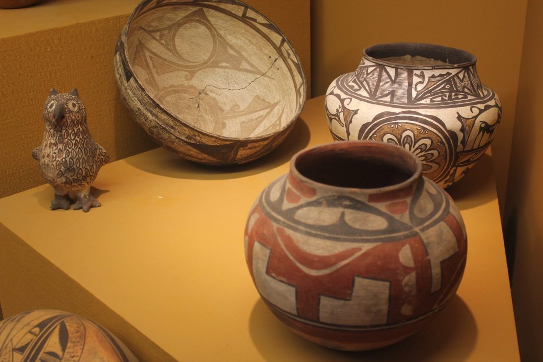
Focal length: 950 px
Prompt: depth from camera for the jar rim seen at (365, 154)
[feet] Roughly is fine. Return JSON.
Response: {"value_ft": 4}

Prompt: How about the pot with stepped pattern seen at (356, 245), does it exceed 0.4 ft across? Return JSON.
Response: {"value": true}

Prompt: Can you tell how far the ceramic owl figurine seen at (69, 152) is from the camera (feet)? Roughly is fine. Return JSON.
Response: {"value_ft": 5}

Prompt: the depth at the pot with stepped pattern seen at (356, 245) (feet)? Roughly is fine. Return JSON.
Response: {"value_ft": 4}

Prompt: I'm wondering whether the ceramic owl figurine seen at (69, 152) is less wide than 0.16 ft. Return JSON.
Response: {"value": false}

